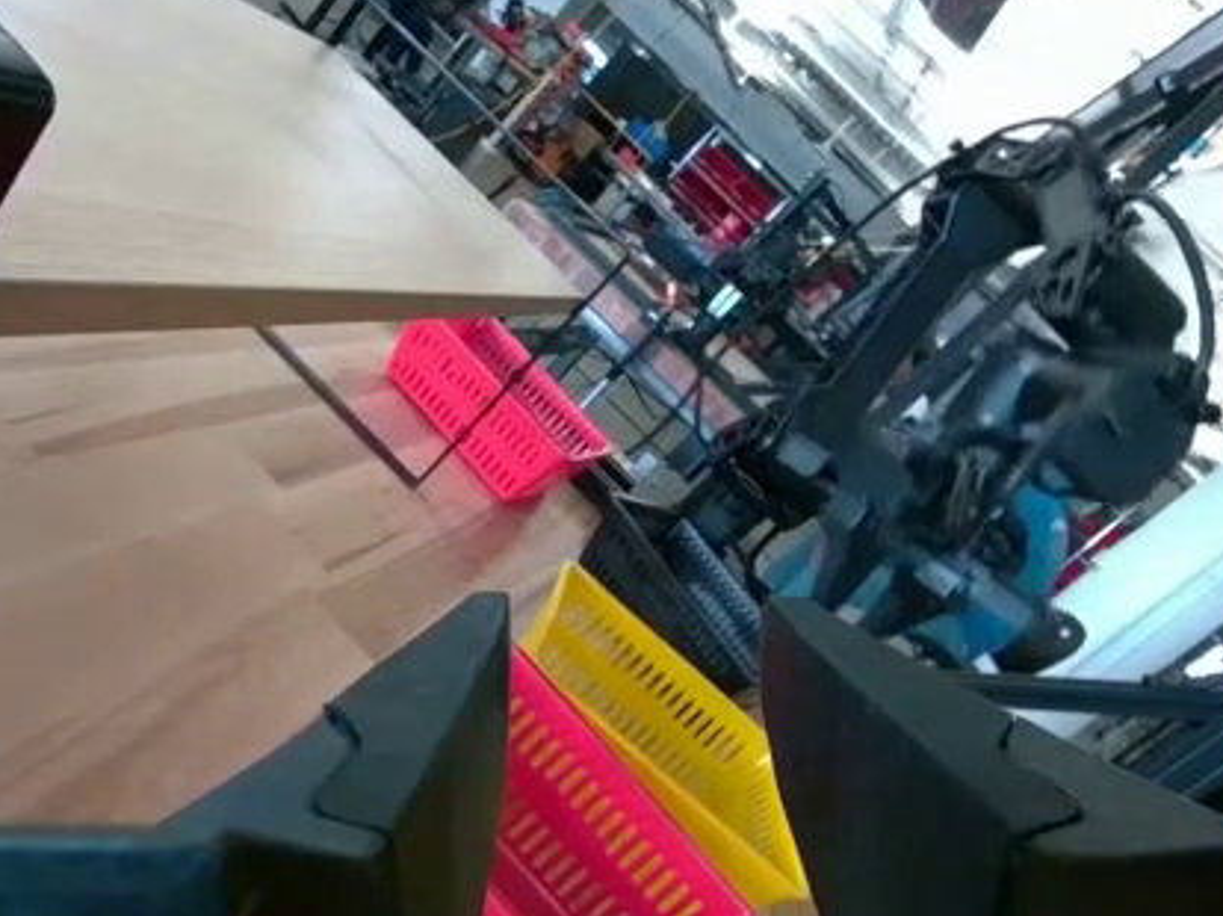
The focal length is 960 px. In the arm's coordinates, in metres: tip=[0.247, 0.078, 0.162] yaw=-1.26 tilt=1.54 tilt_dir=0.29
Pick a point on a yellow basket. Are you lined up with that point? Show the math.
Yellow basket: at (686, 737)
Where the gripper would land if lowered straight down: below the image
Gap right in the image: about 0.203 m
Gap up in the image: about 0.314 m
Image right, in the arm's axes = (cos(yaw), sin(yaw)) = (cos(-1.26), sin(-1.26)) = (0.306, -0.952)
Image up, in the arm's axes = (-sin(yaw), cos(yaw)) = (0.952, 0.306)
Move = gap right * image right + gap up * image up = 0.203 * (0.306, -0.952) + 0.314 * (0.952, 0.306) = (0.361, -0.097) m
Target = tip + move = (0.247, 0.078) + (0.361, -0.097) = (0.608, -0.019) m
Length of the move = sqrt(0.361^2 + (-0.097)^2) = 0.374 m
Lined up (within 0.02 m)? 0.374 >= 0.02, so no
